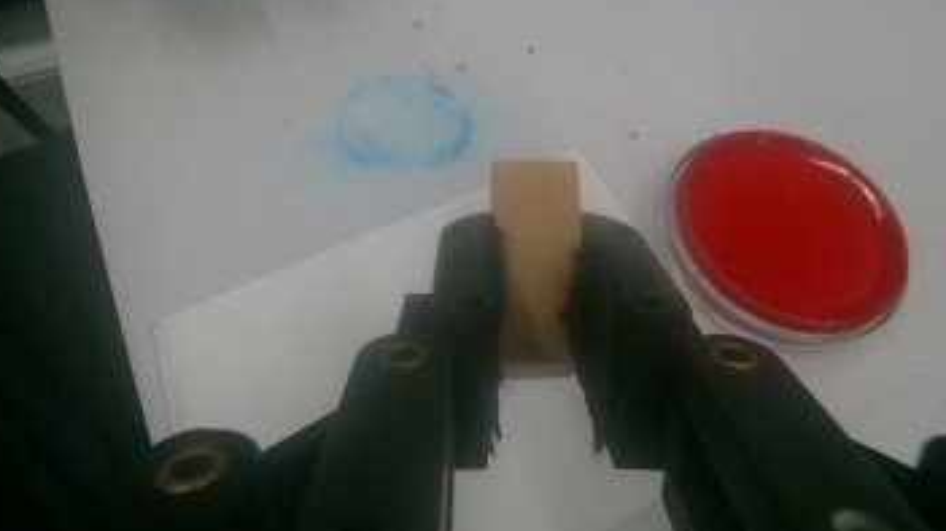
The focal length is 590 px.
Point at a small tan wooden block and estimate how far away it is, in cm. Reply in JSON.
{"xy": [540, 268], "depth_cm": 10.5}
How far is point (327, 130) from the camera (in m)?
0.211
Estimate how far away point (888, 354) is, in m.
0.185
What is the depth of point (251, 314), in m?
0.175
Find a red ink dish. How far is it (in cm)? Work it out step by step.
Location: (782, 225)
Edge pixels: (669, 237), (904, 237)
Apparent span = 904 - 669 = 235 px
Physical span ≈ 7.8 cm
Depth = focal length · physical span / apparent span = 590 · 7.8 / 235 = 19.6 cm
